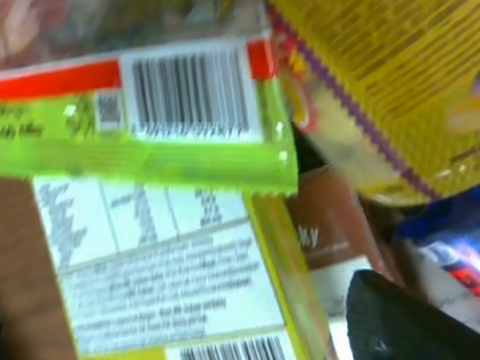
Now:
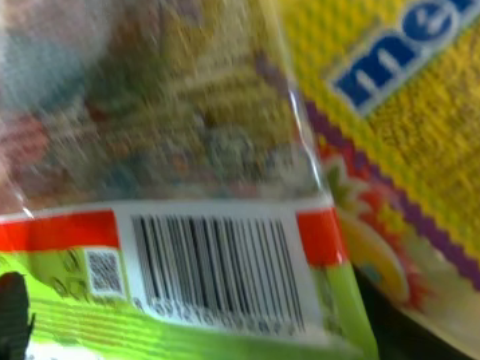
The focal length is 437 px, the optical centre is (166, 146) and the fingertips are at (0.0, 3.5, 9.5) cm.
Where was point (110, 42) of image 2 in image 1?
out of view
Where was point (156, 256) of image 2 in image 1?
[149, 90]
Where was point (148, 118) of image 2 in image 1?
out of view
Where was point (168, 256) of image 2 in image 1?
[158, 89]
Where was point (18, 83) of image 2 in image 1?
out of view
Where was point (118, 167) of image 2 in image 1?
[123, 23]
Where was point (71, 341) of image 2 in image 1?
[79, 172]
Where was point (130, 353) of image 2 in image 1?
[125, 170]
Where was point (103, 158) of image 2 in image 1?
[112, 17]
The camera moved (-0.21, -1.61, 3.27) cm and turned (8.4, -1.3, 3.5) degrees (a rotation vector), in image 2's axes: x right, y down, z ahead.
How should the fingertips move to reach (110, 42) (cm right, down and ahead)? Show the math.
Same point in image 1: out of view, so can't triangulate
Depth ~ 8.2 cm
Right of the camera = (x - centre x) * depth / focal length = (110 - 166) * 8.2 / 437 = -1.1 cm
Down from the camera = (y - centre y) * depth / focal length = (42 - 146) * 8.2 / 437 = -2.0 cm
Offset = (right, down, depth) - fingertips = (-1.1, -2.0, 8.2) - (0.0, 3.5, 9.5) = (-1.1, -5.5, -1.3) cm
Would the fingertips close on that exact spot? no
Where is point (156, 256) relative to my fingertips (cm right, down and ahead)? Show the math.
Same point in image 1: (149, 90)
Lens distortion: small
Without the rotation = (149, 90) rotated by (-8.4, 1.3, -3.5) degrees = (158, 155)
Shift in y = 155 - 256 = -101 px
Pixels from centre = 155 - 146 = 9 px
Depth = (focal length * move down - pixels from centre * move ahead) / shift = (437 * (-1.61) - 9 * 3.27) / (-101) = (-703.57 - 29.43) / (-101) = -733 / (-101) = 7.3 cm
Right of the camera = (x - centre x) * depth / focal length = (156 - 166) * 7.3 / 437 = -0.2 cm
Down from the camera = (y - centre y) * depth / focal length = (256 - 146) * 7.3 / 437 = 1.8 cm
Offset = (right, down, depth) - fingertips = (-0.2, 1.8, 7.3) - (0.0, 3.5, 9.5) = (-0.2, -1.7, -2.2) cm
Would the fingertips close on that exact spot? no
